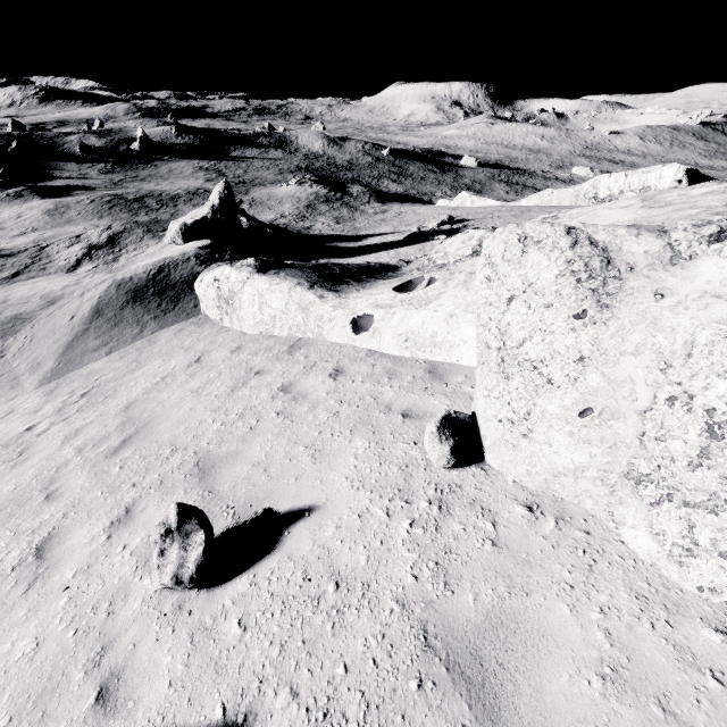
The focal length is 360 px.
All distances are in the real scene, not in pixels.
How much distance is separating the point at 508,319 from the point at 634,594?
7.61 ft

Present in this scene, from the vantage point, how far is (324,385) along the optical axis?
22.9ft

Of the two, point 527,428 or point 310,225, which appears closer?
point 527,428

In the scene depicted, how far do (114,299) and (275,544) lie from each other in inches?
589

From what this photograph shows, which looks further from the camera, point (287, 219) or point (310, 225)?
point (287, 219)

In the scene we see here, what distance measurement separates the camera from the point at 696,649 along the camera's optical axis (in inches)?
87.6

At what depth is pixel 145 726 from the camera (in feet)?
8.76

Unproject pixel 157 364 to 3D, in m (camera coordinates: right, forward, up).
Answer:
(-6.11, 10.77, -0.02)

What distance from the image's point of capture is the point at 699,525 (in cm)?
244

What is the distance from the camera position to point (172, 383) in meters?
9.19

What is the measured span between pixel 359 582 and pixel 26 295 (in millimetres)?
22564

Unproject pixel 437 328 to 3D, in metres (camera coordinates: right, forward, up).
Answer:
(1.41, 6.90, 0.66)

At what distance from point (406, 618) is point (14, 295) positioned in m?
23.4

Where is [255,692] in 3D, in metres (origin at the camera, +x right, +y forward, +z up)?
(-0.80, 2.67, -2.41)

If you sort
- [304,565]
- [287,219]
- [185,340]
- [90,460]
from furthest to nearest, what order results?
[287,219] → [185,340] → [90,460] → [304,565]

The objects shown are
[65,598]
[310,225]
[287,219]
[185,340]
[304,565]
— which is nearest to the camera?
[304,565]

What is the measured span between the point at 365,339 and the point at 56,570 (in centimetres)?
626

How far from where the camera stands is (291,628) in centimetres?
301

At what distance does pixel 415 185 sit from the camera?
258ft

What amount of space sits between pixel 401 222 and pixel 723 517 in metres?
33.2

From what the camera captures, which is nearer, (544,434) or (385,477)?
(544,434)

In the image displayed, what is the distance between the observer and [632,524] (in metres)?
2.86

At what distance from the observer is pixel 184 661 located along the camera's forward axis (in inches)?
119
